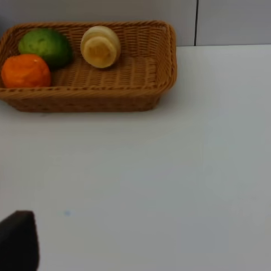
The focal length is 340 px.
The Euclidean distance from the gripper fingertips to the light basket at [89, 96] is 396 millimeters.
